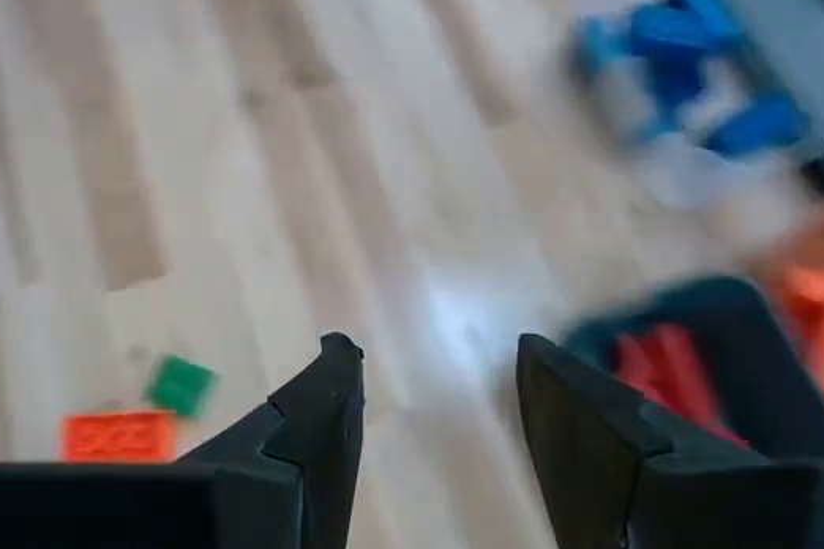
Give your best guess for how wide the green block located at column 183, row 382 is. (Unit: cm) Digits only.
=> 3.3
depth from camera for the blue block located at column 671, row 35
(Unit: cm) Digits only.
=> 38.1
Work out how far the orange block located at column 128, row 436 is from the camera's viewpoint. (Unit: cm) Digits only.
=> 31.3
